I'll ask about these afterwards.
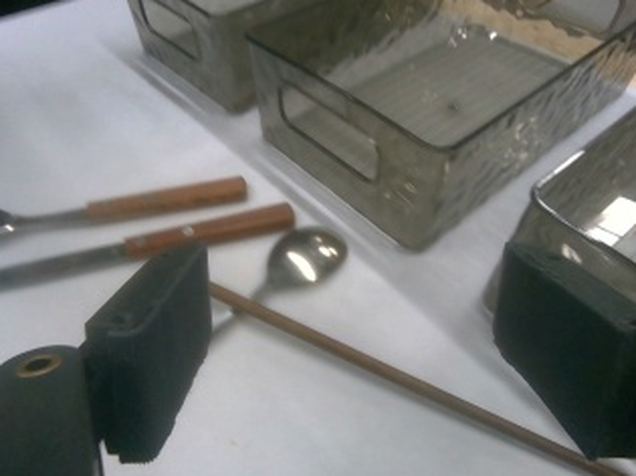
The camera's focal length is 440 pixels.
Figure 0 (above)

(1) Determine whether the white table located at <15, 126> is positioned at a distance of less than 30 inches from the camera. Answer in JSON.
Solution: {"answer": true}
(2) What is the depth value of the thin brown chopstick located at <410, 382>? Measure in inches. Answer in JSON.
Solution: {"answer_in": 7.9}
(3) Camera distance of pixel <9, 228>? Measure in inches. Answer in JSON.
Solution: {"answer_in": 10.0}
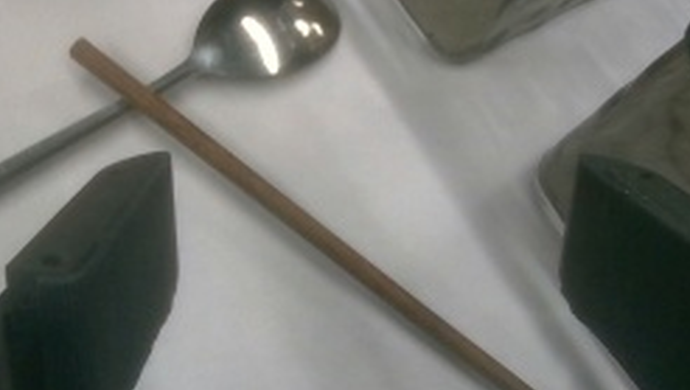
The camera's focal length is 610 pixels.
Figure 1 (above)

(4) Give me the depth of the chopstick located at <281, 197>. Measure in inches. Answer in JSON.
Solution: {"answer_in": 6.9}
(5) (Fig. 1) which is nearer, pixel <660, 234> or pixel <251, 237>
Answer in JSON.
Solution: {"answer": "pixel <660, 234>"}
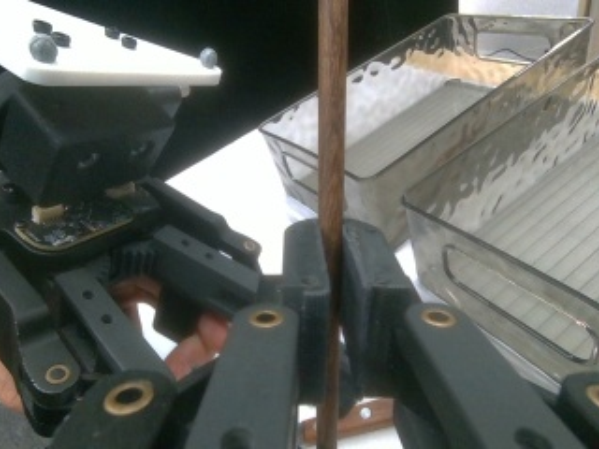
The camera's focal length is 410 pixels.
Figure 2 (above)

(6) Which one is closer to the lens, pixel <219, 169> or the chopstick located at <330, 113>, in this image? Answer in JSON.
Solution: {"answer": "chopstick located at <330, 113>"}
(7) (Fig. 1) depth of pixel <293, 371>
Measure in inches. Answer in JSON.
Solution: {"answer_in": 6.6}
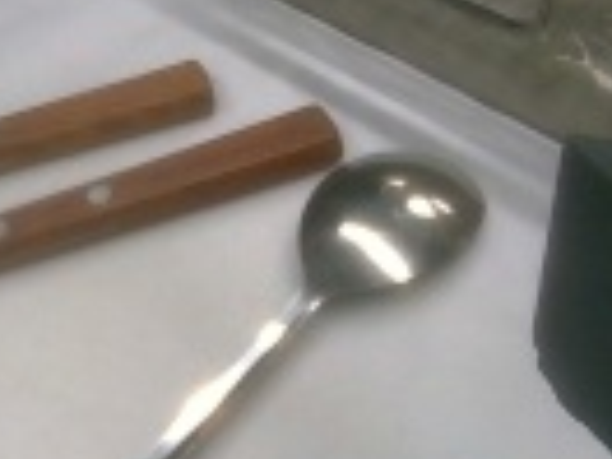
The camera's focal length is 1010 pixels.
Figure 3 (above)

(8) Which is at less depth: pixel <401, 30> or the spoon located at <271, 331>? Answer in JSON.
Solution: {"answer": "spoon located at <271, 331>"}
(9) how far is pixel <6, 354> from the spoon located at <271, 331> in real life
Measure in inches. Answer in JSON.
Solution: {"answer_in": 2.4}
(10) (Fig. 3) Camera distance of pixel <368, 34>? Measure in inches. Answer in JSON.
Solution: {"answer_in": 11.1}
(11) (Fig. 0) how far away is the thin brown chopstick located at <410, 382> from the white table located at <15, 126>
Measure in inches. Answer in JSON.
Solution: {"answer_in": 13.5}
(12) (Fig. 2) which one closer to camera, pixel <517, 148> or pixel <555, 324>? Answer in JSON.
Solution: {"answer": "pixel <555, 324>"}
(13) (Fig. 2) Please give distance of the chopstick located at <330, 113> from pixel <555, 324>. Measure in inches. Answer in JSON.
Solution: {"answer_in": 8.8}
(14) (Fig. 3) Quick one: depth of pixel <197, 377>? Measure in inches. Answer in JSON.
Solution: {"answer_in": 8.9}
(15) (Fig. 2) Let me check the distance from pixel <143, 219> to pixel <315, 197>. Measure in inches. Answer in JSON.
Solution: {"answer_in": 8.6}
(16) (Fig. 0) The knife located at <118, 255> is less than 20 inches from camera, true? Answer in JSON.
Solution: {"answer": true}
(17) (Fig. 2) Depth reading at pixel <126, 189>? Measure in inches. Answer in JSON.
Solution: {"answer_in": 6.2}
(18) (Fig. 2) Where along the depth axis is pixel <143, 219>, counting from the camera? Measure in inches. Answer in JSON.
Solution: {"answer_in": 6.0}
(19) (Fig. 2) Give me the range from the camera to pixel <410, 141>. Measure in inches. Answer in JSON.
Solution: {"answer_in": 16.5}
